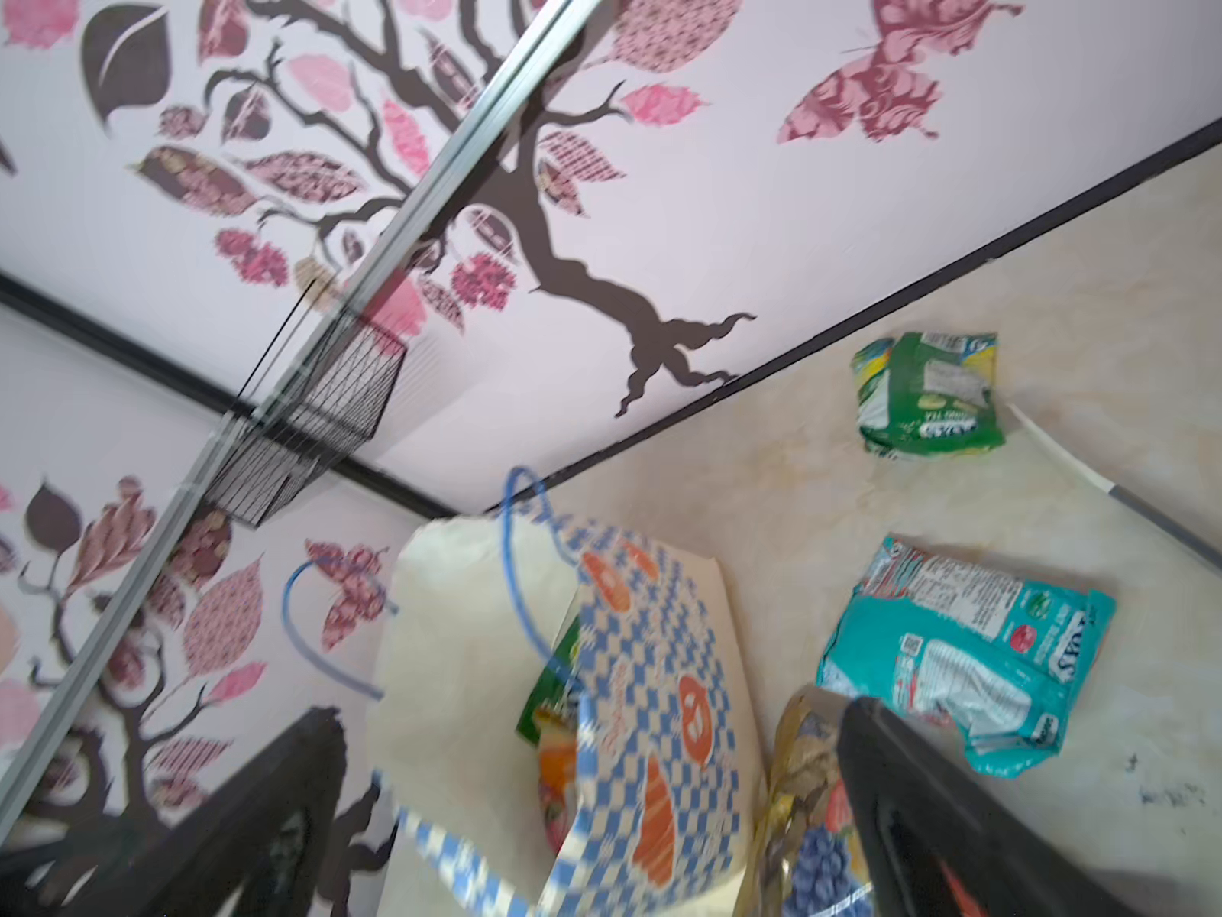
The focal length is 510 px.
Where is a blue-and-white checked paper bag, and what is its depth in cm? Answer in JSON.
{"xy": [669, 759], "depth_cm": 31.5}
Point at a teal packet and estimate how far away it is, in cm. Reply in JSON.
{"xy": [970, 644], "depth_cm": 34.1}
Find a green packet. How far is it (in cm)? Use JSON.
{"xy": [924, 377], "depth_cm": 44.6}
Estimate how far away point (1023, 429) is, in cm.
41.4
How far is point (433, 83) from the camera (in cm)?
48.7
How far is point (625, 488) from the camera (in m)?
0.74
